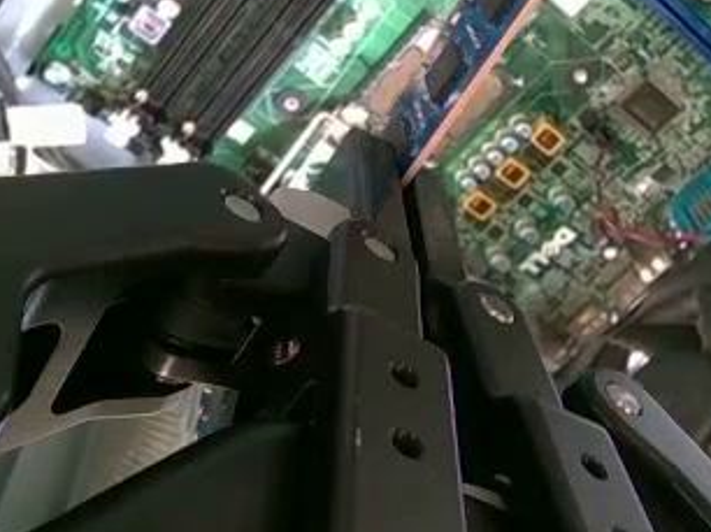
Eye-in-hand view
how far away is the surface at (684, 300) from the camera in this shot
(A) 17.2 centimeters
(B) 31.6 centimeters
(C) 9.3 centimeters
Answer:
B
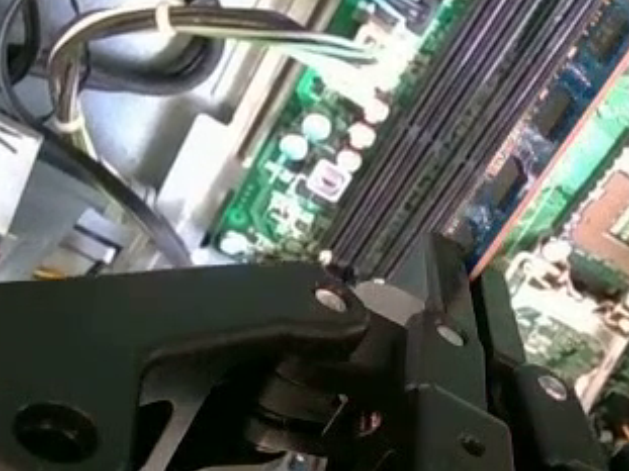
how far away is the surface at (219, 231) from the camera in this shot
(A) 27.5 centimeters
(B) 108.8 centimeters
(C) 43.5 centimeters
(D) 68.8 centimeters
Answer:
A
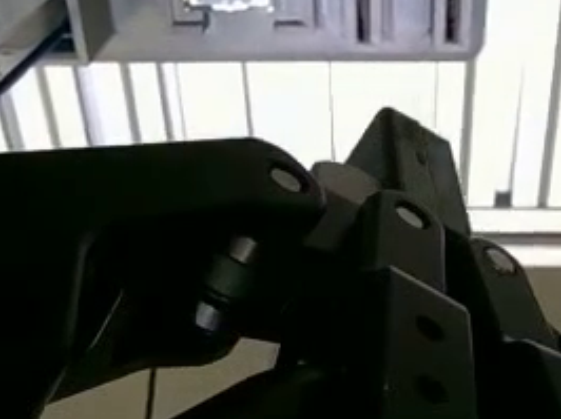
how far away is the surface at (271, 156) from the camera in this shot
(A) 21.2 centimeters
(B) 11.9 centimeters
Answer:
B
